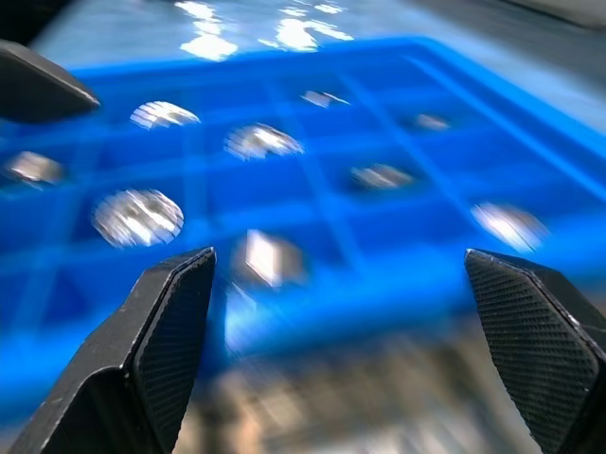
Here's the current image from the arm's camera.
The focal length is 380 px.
Which object, point (541, 148) or point (431, 312), has more distance to the camera? Point (541, 148)
In this picture, how far from the camera is point (459, 254)? 144 mm
Guess how far point (299, 124) is from the lens. 218 mm
How far is point (492, 272) from where the picture was taken? 90 mm
point (421, 53) further than 450 mm from cam
Answer yes or no. No
Depth estimate for point (572, 123), please. 169 mm
Tell me how far it is between point (421, 53) and point (541, 148). 129 mm
If you measured straight from point (459, 254) to point (492, 272) with a ruler, what would you get? 57 mm
